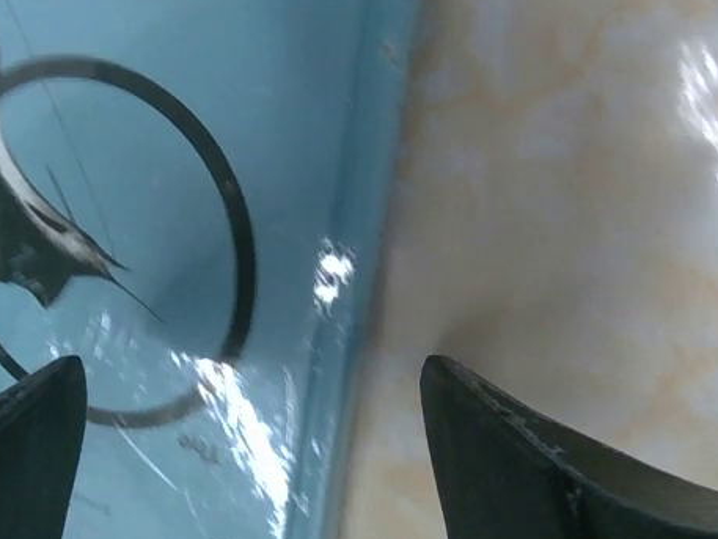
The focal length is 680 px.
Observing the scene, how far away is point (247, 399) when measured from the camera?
0.16 metres

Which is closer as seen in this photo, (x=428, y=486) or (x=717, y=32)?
(x=717, y=32)

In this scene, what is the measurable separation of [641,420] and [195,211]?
0.10 m

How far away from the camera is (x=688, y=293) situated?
13.7 centimetres

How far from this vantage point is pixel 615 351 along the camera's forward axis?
144mm

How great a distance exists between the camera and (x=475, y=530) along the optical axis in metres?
0.12

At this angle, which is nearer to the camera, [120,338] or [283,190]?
[283,190]

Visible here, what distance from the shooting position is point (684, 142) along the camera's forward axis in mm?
131

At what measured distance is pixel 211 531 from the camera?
0.563 ft

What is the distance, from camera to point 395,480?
166 millimetres

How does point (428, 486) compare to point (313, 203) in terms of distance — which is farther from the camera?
point (428, 486)

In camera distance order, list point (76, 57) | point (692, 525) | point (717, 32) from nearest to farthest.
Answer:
point (692, 525)
point (717, 32)
point (76, 57)

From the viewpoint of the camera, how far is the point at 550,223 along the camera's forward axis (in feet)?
0.46

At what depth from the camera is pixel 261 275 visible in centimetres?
14.7

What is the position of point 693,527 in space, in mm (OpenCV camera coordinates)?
(30, 24, 66)

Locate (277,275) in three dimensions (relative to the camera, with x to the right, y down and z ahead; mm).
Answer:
(-18, 1, 147)

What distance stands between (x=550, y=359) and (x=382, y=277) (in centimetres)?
3.9

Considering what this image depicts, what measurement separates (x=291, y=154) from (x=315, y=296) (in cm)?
3.1

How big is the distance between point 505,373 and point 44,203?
0.376ft

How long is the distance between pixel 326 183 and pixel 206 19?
0.04 meters

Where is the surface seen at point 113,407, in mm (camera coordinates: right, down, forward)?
(-63, 36, 169)

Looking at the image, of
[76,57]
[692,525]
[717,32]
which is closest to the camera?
[692,525]
